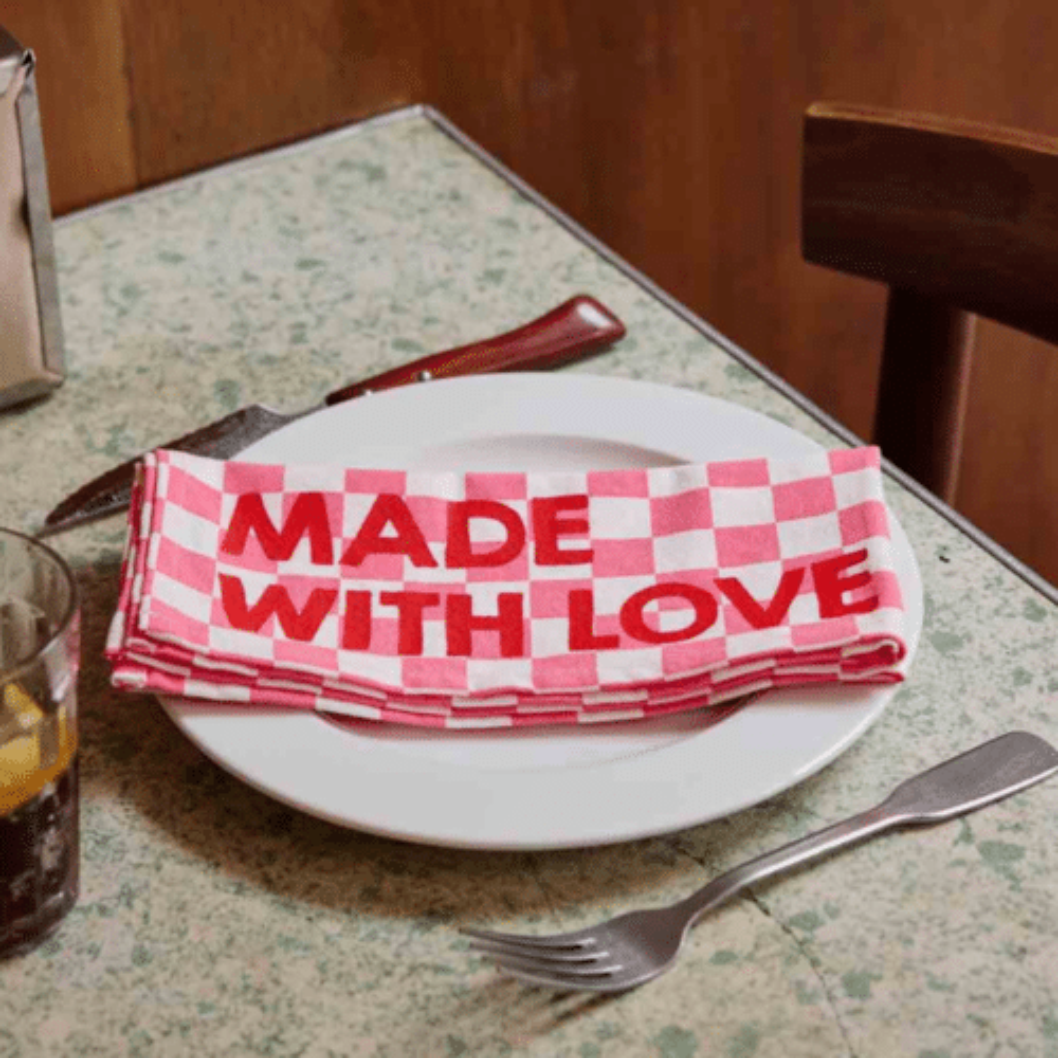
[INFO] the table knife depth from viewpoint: 89.6 cm.
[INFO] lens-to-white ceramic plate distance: 75.4 cm.
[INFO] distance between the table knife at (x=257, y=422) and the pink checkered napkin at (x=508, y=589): 14.6 cm.
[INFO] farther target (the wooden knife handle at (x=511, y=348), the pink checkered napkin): The wooden knife handle.
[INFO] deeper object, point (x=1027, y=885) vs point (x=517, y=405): Point (x=517, y=405).
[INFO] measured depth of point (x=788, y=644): 75.6 cm.
